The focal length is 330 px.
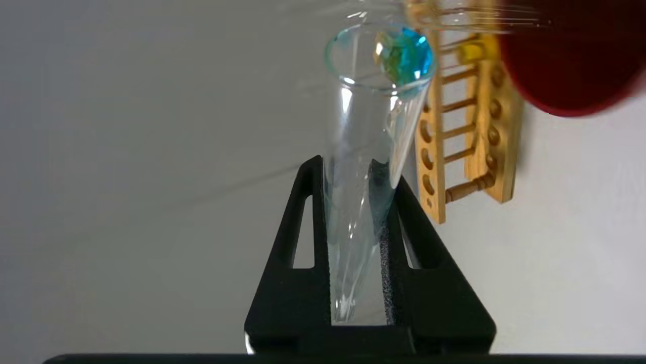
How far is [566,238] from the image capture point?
11.36 inches

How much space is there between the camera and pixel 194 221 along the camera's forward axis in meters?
0.53

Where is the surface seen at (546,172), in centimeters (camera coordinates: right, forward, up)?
(20.3, 28.9, 0.7)

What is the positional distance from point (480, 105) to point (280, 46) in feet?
0.86

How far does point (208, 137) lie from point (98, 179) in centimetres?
16.5

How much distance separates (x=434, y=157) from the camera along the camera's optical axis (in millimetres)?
296

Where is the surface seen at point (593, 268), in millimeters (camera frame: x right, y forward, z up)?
(229, 270, -74)

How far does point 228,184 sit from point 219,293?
0.763 feet

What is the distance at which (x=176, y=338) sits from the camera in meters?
0.63

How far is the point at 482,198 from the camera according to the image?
398 mm

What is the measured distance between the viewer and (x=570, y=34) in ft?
0.55

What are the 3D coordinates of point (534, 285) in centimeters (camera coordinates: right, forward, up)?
(23.3, 35.1, -11.5)

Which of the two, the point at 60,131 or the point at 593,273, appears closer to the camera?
the point at 593,273

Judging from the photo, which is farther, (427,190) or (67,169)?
(67,169)

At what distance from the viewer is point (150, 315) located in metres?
0.58

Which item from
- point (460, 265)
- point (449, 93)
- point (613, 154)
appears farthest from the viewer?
point (460, 265)

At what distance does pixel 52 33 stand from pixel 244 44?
0.22 m

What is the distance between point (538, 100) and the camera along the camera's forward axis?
0.16 metres

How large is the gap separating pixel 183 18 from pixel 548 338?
22.02 inches

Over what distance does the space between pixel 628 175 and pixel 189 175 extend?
0.49 metres

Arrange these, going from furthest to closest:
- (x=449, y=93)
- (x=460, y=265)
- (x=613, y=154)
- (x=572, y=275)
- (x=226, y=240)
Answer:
(x=226, y=240) > (x=460, y=265) > (x=449, y=93) > (x=572, y=275) > (x=613, y=154)

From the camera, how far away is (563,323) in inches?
12.79

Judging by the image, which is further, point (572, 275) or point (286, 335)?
point (572, 275)
